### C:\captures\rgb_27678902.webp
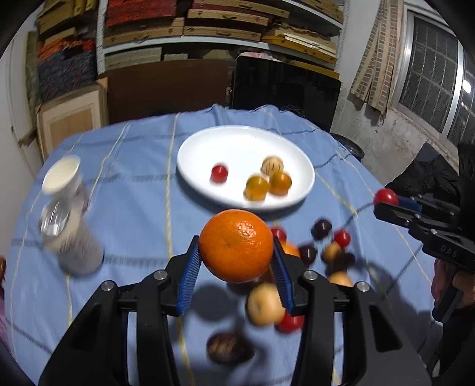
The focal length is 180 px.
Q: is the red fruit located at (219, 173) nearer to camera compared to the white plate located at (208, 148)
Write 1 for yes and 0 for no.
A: 1
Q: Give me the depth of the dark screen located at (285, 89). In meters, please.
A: around 1.148 metres
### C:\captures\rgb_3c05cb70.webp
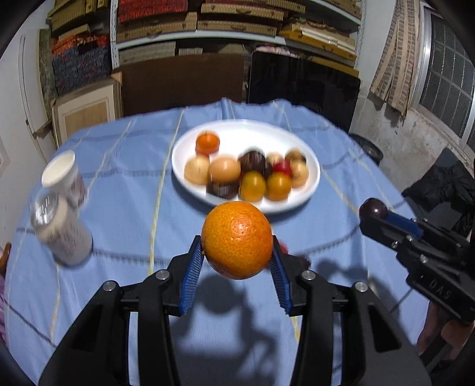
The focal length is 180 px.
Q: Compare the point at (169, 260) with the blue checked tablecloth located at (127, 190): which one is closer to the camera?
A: the point at (169, 260)
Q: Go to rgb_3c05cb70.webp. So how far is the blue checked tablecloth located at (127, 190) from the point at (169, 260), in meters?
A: around 0.148 metres
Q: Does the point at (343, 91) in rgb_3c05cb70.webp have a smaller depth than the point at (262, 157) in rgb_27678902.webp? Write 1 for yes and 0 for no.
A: 0
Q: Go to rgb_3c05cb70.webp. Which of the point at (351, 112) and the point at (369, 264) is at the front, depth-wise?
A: the point at (369, 264)
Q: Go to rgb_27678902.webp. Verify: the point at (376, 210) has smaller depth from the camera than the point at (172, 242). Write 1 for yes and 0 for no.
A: 1
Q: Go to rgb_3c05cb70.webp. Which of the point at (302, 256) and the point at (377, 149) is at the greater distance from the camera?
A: the point at (377, 149)
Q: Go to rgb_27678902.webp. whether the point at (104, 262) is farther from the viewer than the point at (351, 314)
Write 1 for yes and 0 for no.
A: 1
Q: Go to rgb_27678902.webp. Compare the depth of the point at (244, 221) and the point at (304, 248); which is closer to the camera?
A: the point at (244, 221)
